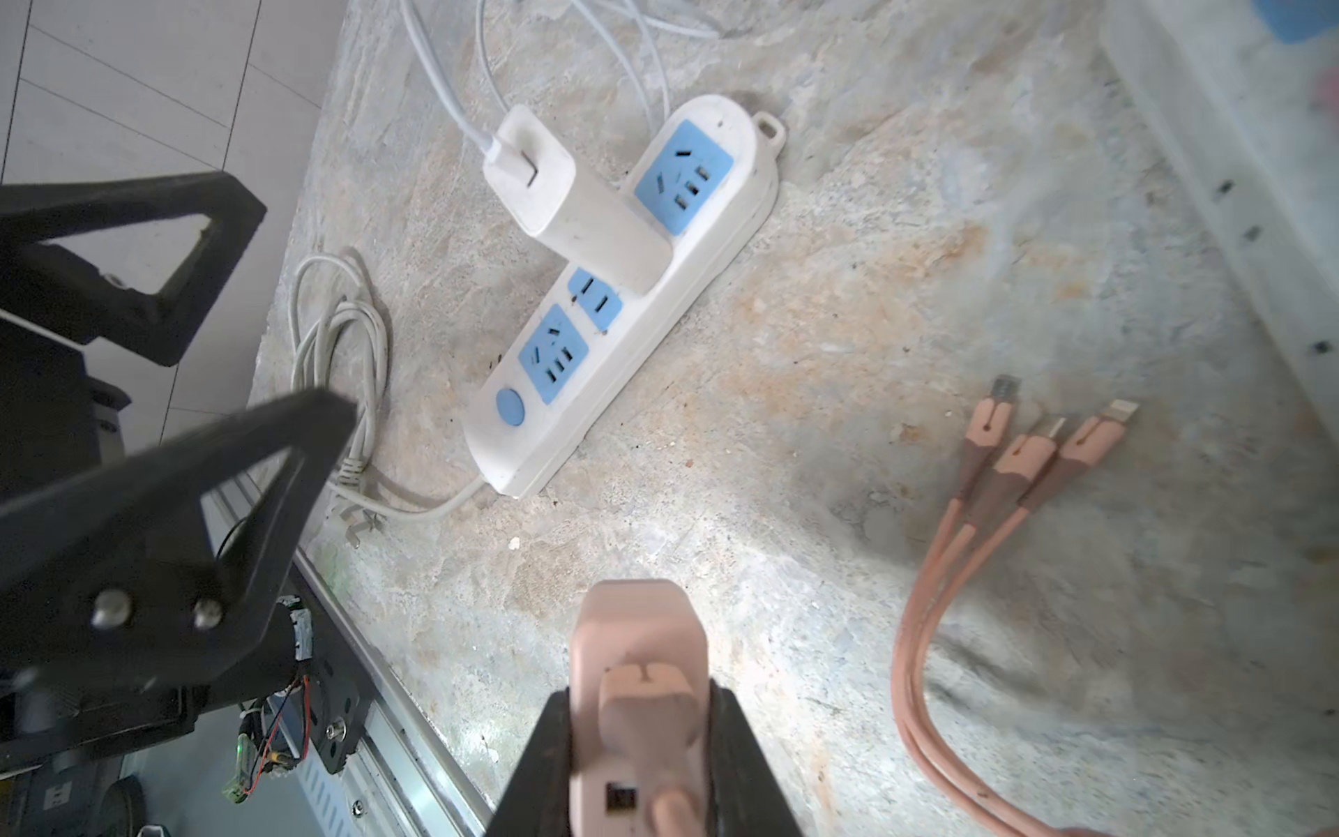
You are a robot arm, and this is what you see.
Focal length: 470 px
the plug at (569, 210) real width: 2.7 centimeters.
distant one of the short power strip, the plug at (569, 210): The short power strip.
